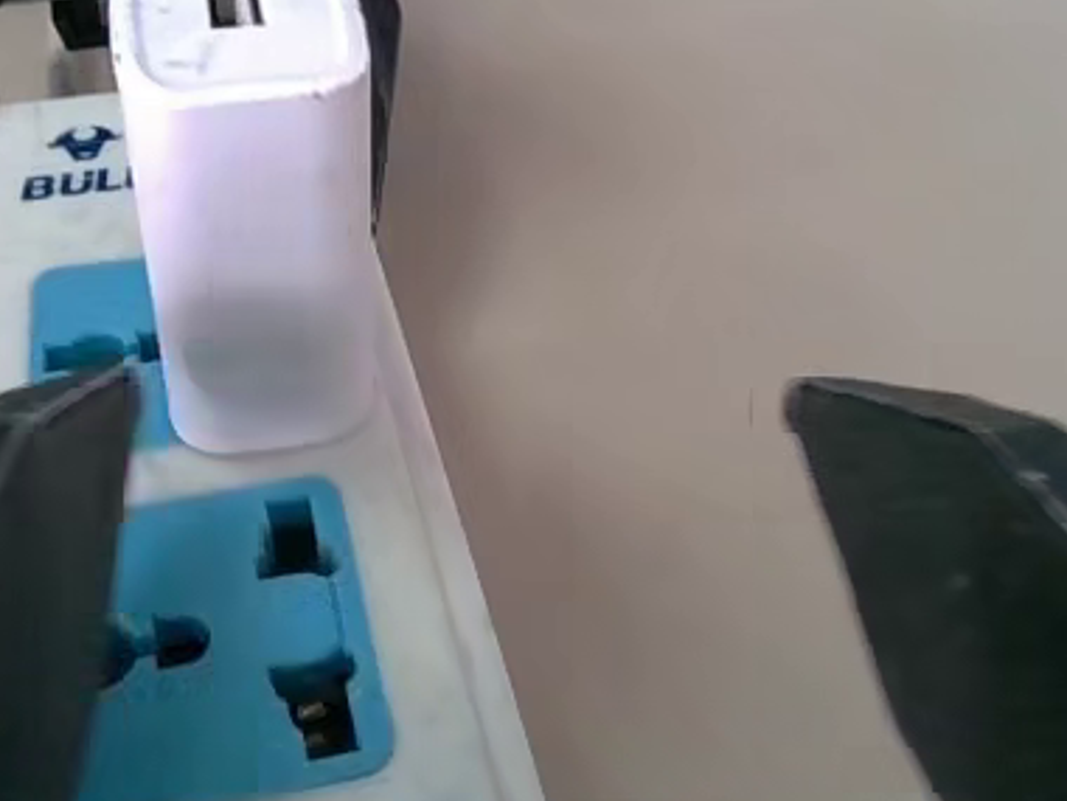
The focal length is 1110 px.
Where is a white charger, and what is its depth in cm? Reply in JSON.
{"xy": [240, 189], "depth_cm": 11.0}
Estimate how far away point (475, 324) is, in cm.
17.9
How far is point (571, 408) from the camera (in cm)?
16.3
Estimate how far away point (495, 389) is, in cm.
16.8
